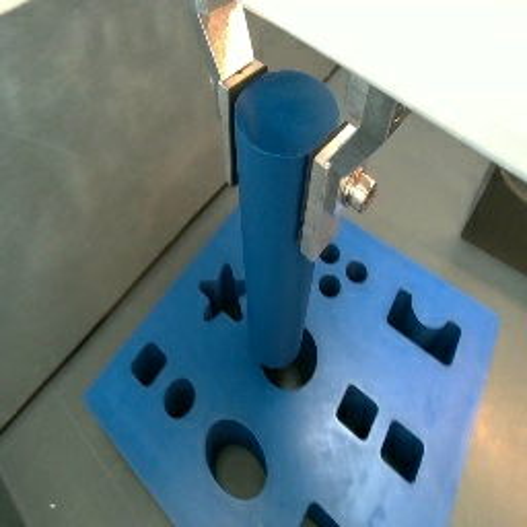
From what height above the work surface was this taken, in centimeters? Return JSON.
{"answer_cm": 27}
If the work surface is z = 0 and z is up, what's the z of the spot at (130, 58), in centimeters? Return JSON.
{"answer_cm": 11}
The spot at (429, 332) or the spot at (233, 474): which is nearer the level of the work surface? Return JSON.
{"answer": "spot at (233, 474)"}
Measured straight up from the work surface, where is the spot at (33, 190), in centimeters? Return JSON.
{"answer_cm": 9}
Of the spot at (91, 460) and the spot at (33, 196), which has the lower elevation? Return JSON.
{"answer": "spot at (91, 460)"}
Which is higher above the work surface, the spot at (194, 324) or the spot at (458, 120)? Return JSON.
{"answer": "spot at (458, 120)"}
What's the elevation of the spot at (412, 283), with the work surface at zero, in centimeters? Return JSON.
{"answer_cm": 5}
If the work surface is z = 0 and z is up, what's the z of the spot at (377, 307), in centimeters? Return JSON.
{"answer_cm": 5}
